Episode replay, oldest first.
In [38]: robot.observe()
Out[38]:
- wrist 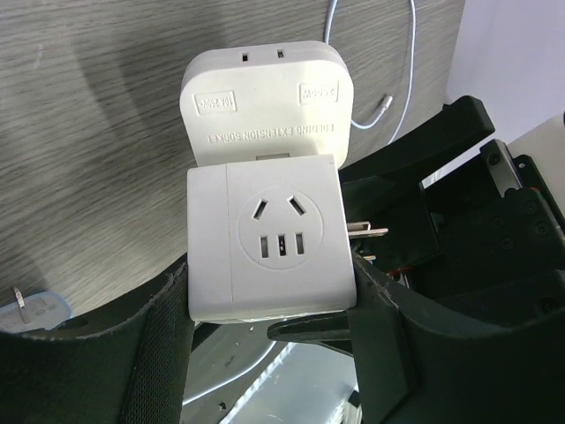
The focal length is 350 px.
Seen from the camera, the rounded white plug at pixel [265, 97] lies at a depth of 13 centimetres.
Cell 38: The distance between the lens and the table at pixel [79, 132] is 14 centimetres.
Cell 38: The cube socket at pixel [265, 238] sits 12 centimetres from the camera.
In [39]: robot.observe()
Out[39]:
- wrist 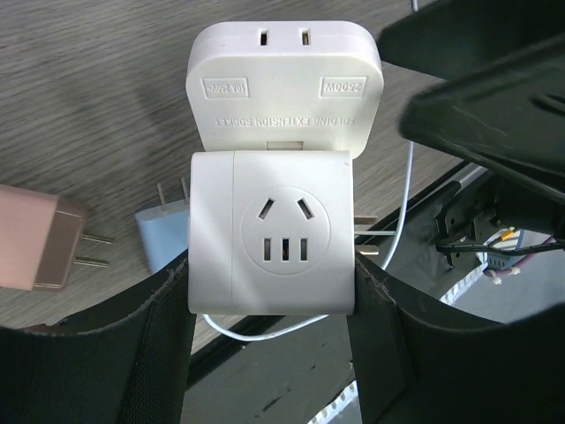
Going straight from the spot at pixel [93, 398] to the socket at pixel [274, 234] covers 7 centimetres.
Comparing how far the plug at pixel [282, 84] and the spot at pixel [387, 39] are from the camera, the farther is the spot at pixel [387, 39].
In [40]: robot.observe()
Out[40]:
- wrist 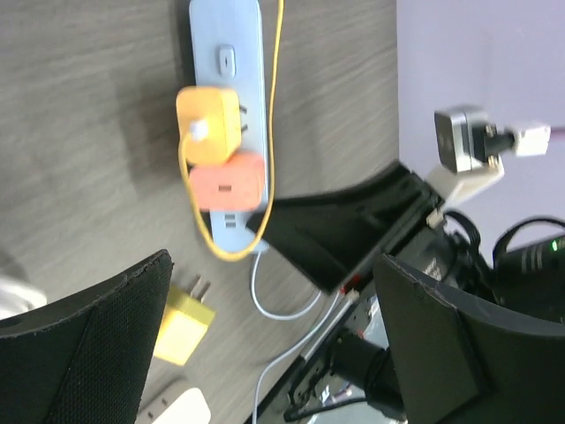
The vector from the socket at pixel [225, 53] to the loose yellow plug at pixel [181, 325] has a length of 18 centimetres.
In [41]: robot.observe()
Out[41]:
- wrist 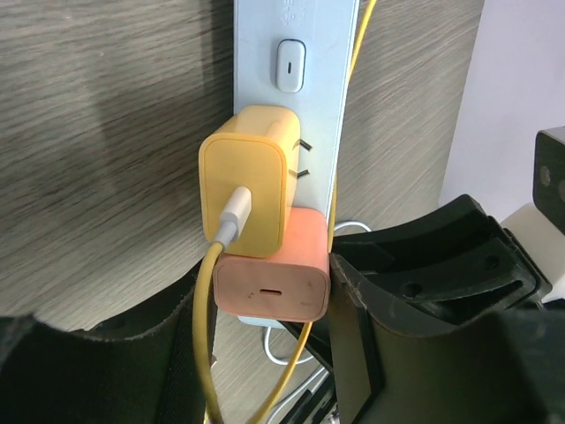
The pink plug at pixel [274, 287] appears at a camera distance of 12 centimetres.
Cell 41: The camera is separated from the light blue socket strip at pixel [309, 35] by 12 centimetres.
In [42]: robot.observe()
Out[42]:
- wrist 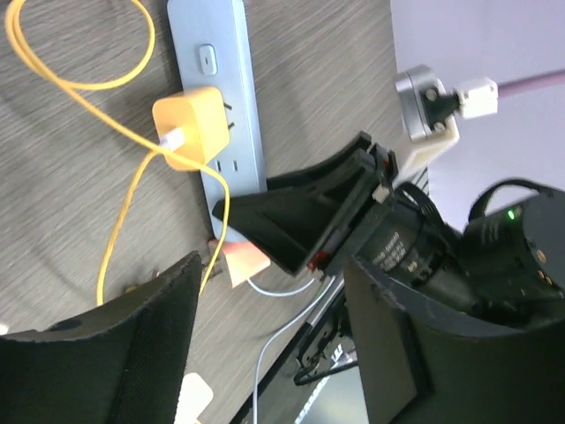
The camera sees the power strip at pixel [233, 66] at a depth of 22 centimetres.
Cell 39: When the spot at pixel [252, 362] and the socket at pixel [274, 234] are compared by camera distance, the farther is the spot at pixel [252, 362].
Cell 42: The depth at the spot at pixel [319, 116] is 36 centimetres.
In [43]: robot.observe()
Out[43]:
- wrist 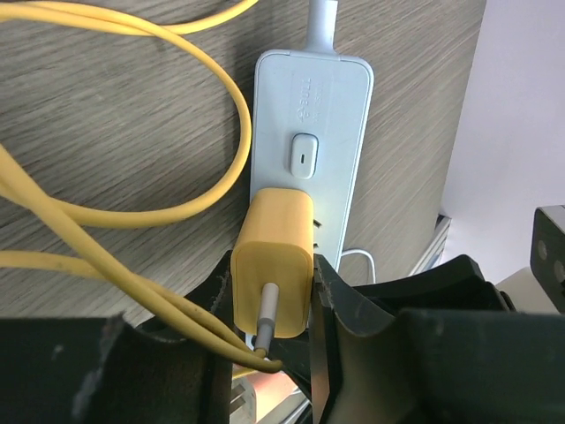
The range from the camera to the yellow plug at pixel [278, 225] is 12 centimetres.
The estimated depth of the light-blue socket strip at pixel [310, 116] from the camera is 13 centimetres.
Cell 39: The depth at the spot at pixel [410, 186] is 31 centimetres.
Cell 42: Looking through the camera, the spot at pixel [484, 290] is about 21 centimetres away.
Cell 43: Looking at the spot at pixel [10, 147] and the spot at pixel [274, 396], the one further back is the spot at pixel [274, 396].
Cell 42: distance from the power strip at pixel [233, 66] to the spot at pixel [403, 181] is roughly 13 centimetres
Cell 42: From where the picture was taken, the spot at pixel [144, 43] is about 22 centimetres away.
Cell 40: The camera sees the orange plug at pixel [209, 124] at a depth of 19 centimetres.
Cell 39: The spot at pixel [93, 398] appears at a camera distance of 6 centimetres.
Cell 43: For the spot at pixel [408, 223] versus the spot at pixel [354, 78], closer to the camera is the spot at pixel [354, 78].
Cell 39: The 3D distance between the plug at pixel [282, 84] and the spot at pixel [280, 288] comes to 7 centimetres.
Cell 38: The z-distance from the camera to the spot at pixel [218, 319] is 12 centimetres.
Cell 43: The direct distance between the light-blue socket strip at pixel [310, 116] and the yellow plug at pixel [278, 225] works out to 4 centimetres.
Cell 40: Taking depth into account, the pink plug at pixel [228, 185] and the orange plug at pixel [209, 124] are 4 centimetres apart.
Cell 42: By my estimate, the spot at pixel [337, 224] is 23 centimetres from the camera.
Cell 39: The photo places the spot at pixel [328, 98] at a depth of 11 centimetres.
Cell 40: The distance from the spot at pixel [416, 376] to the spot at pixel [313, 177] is 29 centimetres.
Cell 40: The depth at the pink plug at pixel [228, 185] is 21 centimetres.
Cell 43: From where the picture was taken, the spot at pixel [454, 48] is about 30 centimetres away.
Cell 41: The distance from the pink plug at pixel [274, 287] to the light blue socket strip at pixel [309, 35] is 9 centimetres.
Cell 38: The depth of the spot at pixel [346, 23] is 26 centimetres.
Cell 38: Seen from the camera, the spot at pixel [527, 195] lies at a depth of 15 centimetres.
